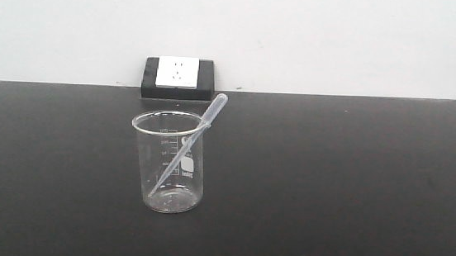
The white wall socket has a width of 83 millimeters.
